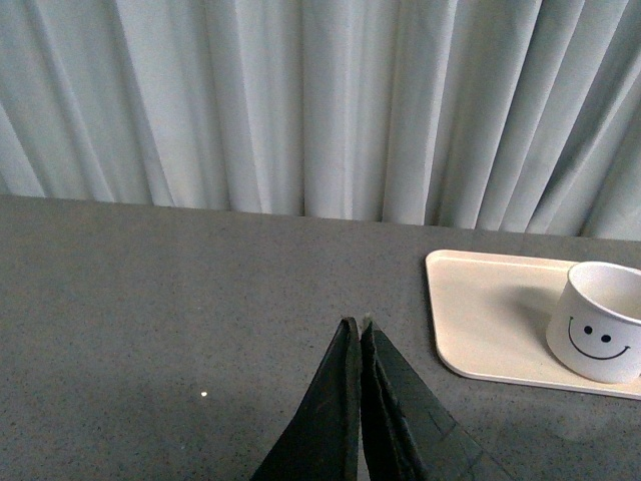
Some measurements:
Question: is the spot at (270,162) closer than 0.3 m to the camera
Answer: No

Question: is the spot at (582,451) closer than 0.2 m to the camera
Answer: No

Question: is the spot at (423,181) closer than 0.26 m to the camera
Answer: No

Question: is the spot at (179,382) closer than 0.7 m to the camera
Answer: Yes

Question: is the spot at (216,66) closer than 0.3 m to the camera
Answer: No

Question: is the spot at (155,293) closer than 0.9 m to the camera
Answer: Yes

